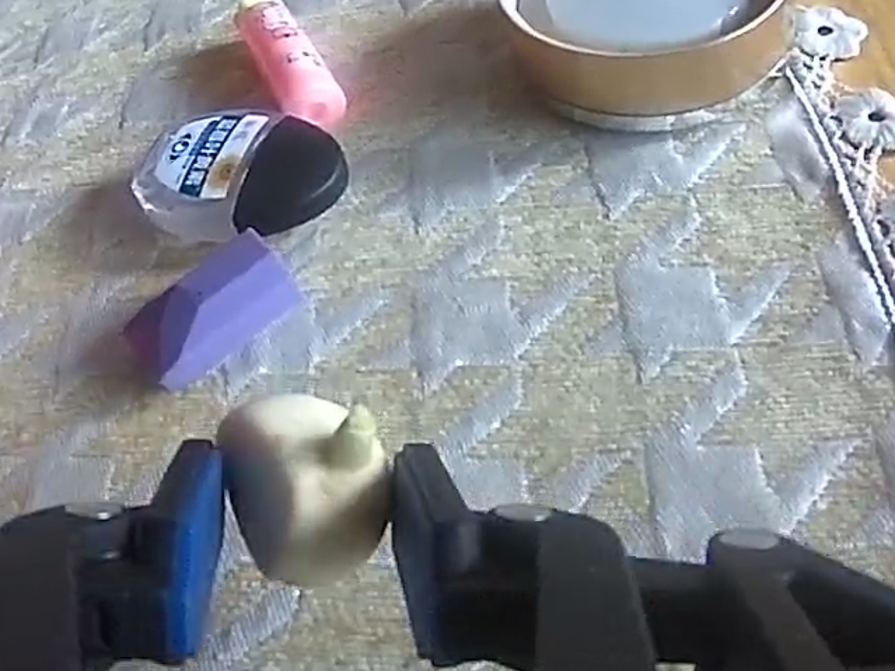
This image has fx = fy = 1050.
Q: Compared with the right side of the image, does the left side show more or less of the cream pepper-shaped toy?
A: more
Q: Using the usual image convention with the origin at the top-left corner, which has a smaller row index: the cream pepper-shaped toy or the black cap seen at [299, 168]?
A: the black cap
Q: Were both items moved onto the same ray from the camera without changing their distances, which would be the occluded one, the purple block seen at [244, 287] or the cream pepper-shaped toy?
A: the purple block
